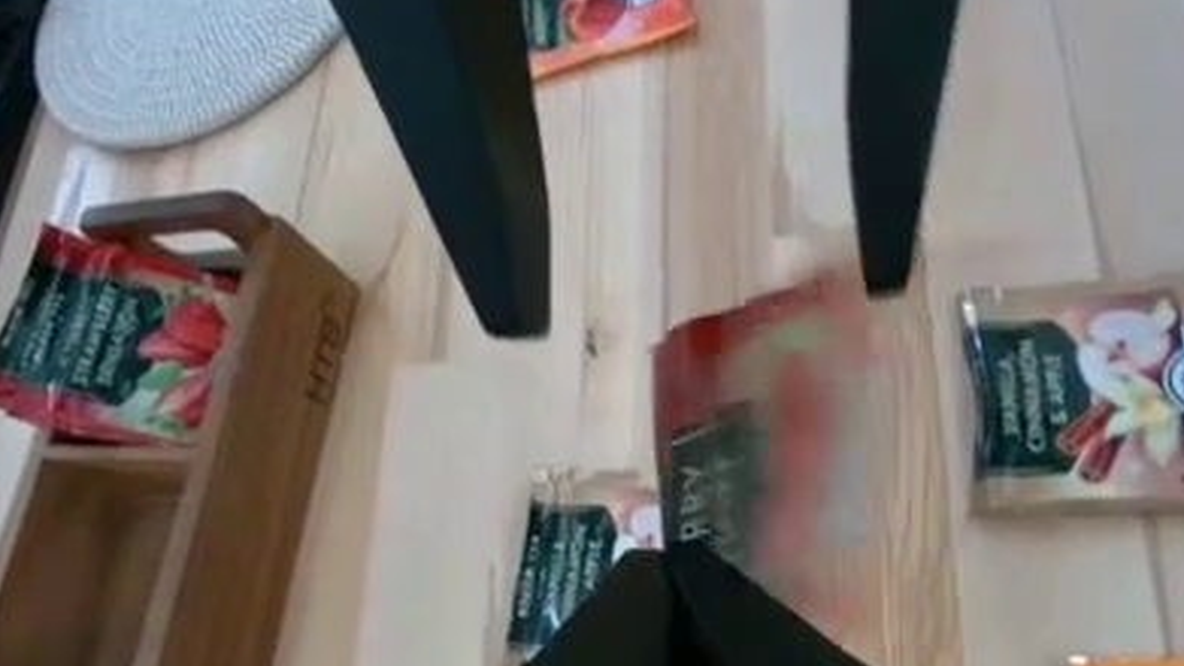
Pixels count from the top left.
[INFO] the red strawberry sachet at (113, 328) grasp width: 0.067 m
